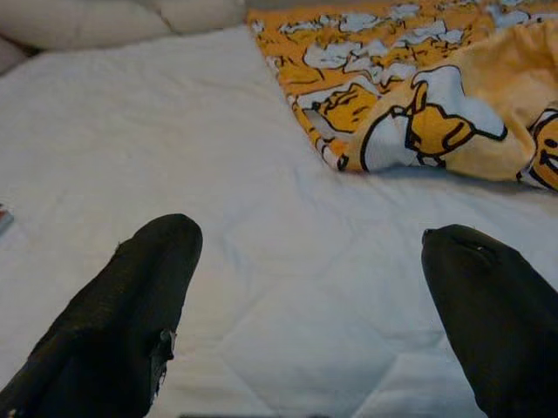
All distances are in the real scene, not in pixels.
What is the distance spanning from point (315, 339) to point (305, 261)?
0.08 m

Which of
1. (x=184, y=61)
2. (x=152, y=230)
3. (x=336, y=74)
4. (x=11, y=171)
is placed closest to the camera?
(x=152, y=230)

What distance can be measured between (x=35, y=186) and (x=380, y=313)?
510 mm

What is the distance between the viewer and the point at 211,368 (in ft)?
0.99

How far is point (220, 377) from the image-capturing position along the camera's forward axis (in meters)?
0.30

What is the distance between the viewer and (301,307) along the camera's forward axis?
12.98 inches

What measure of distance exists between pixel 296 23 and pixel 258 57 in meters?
0.28

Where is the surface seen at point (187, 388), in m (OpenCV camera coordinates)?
(-0.080, 0.152, 0.297)

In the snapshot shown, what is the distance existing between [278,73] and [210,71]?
0.18 meters

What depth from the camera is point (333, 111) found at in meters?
0.58

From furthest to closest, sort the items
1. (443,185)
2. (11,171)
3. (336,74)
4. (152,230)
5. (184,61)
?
(184,61) → (336,74) → (11,171) → (443,185) → (152,230)

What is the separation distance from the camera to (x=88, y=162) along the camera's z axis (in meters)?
0.56

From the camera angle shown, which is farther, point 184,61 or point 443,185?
point 184,61

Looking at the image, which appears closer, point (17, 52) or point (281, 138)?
point (281, 138)

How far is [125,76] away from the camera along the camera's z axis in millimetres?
863

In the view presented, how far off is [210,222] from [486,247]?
0.37 meters

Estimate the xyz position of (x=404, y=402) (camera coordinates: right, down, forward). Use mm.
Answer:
(101, 162, 293)

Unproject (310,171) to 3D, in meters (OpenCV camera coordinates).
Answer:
(0.038, -0.051, 0.478)

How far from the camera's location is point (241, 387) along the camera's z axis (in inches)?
11.62

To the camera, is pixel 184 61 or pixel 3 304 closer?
pixel 3 304

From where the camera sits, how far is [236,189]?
0.47 meters

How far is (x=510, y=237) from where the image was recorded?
363 millimetres

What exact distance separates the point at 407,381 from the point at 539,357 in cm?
27.2
